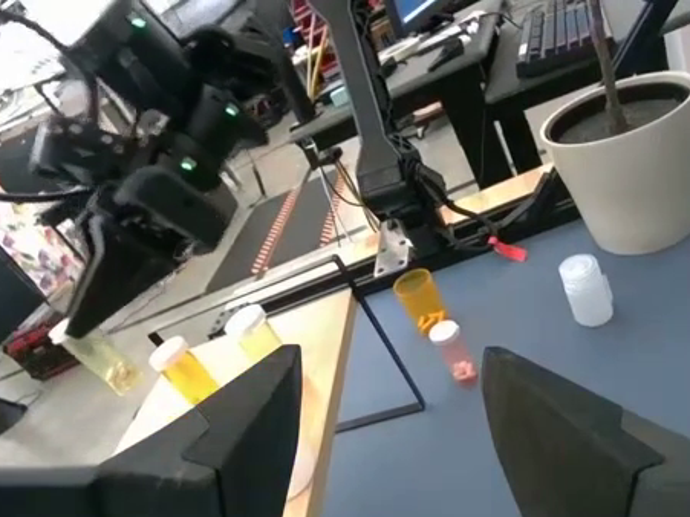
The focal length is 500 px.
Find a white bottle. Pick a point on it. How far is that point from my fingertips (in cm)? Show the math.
Where the fingertips would meet: pixel (394, 366), depth ≈ 11.0 cm
White bottle: pixel (583, 280), depth ≈ 42.3 cm
Ahead = object depth - fingertip depth = 42.3 - 11.0 = 31.3 cm
Right of the fingertips ≈ 19.1 cm
Down from the fingertips ≈ -1.8 cm
Distance = √(ahead² + right² + down²) = √(31.3² + 19.1² + (-1.8)²) = 36.7 cm
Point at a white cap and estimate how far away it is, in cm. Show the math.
Pixel: (169, 352)
Edges: (152, 366), (184, 338)
Size in the image = √((184 - 152)² + (366 - 338)²) = 43 px
True size ≈ 2.7 cm
Distance = focal length × true size / size in the image = 500 × 2.7 / 43 = 31.4 cm
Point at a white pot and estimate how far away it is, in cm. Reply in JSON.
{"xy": [628, 173], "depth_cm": 43.0}
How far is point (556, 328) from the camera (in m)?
0.47
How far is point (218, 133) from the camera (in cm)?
37.1
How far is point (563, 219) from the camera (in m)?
0.59
